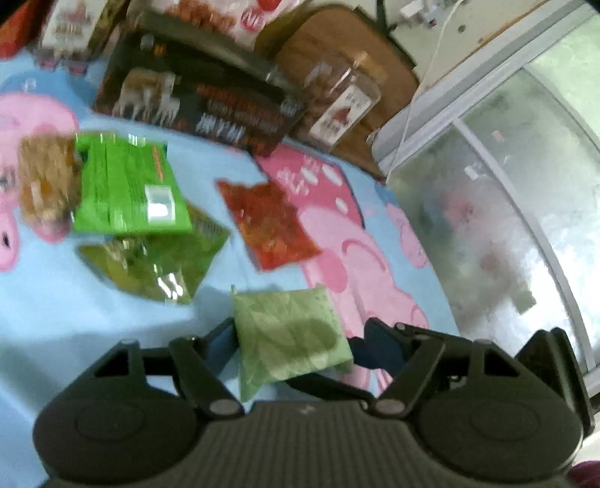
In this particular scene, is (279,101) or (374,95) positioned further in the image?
(374,95)

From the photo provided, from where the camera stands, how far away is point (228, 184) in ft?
0.728

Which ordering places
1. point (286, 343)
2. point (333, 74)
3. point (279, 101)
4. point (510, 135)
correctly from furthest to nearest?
point (510, 135)
point (333, 74)
point (279, 101)
point (286, 343)

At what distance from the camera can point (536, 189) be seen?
43.6 cm

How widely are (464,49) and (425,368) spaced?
76.4cm

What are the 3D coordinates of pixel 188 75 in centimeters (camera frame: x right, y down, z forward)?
(-9.5, -14.6, 17.4)

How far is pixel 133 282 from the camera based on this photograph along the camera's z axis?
0.121 meters

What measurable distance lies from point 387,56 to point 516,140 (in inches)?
13.46

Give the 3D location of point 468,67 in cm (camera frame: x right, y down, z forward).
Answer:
(40.4, -47.8, 48.8)

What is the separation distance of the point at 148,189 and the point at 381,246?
31.2 cm

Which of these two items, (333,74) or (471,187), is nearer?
(333,74)

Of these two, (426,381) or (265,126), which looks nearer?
(426,381)

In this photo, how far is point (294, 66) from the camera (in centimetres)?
40.6

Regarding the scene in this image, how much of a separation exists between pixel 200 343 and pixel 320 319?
76 mm

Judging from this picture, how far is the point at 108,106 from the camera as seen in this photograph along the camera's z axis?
158 mm

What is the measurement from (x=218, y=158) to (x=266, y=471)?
0.809ft

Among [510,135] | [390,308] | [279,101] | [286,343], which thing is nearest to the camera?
[286,343]

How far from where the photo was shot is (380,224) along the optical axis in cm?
42.2

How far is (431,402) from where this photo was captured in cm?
5.8

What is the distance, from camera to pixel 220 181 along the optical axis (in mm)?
218

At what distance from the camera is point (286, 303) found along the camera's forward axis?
153 millimetres

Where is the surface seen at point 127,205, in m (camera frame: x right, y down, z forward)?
(-0.089, -0.026, 0.117)

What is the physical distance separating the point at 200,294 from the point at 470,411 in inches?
5.71
